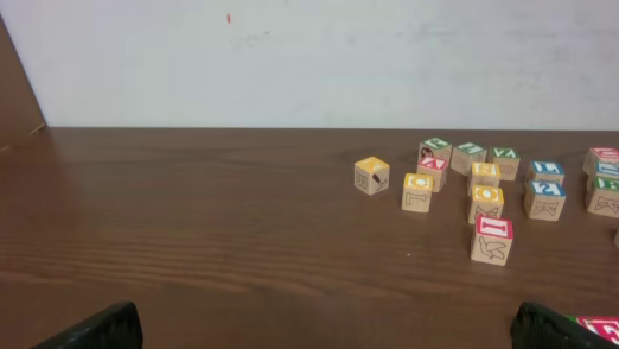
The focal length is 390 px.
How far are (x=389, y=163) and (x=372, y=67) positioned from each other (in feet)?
0.518

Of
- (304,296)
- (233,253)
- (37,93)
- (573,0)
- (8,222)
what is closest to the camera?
(304,296)

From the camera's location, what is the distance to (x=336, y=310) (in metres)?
0.302

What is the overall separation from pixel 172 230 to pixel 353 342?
225 millimetres

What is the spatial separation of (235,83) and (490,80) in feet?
1.263

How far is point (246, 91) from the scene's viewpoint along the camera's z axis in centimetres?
61.3

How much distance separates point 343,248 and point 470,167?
206mm

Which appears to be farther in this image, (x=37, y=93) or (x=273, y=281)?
(x=37, y=93)

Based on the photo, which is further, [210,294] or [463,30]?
[463,30]

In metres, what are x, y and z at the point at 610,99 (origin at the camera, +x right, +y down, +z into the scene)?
(0.448, -0.113, 0.557)

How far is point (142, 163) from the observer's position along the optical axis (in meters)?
0.545

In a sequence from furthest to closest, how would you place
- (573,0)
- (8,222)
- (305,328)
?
1. (573,0)
2. (8,222)
3. (305,328)

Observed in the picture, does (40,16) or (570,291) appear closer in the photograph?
(570,291)

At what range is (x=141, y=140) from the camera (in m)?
0.611

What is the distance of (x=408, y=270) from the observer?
1.106 feet

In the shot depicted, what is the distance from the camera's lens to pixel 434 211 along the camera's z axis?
1.346ft

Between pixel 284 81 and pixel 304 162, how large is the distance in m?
0.150

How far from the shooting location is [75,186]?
49.3 cm

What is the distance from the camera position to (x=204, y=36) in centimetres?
57.8

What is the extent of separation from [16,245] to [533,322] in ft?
1.534

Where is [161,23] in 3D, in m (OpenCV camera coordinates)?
(-0.215, -0.221, 0.575)

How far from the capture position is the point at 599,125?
22.74 inches

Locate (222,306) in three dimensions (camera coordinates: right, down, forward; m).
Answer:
(-0.071, 0.107, 0.311)
